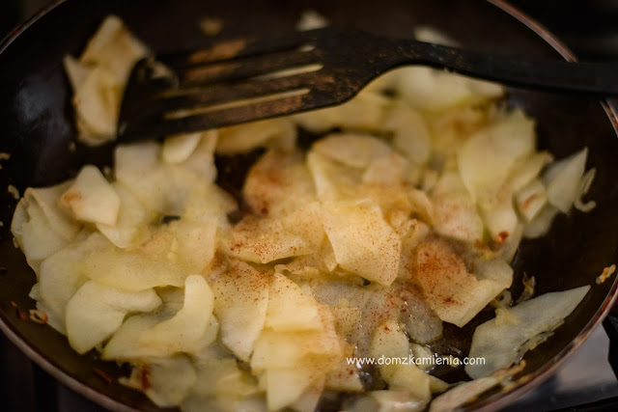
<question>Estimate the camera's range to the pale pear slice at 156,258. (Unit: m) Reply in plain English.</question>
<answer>Seen from the camera, the pale pear slice at 156,258 lies at a depth of 0.298 m.</answer>
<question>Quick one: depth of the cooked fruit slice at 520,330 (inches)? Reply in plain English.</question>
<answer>Measured from the camera, the cooked fruit slice at 520,330 is 11.5 in away.</answer>
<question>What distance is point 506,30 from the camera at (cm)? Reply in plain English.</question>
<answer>Point 506,30 has a depth from the camera of 36.3 cm.</answer>
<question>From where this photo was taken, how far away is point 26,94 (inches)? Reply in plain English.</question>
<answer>From where the picture was taken, point 26,94 is about 12.8 in away.</answer>
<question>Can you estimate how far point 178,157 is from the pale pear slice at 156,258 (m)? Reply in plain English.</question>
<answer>distance from the pale pear slice at 156,258 to point 178,157 is roughly 0.052 m</answer>
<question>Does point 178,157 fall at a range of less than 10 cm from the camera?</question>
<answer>No.</answer>
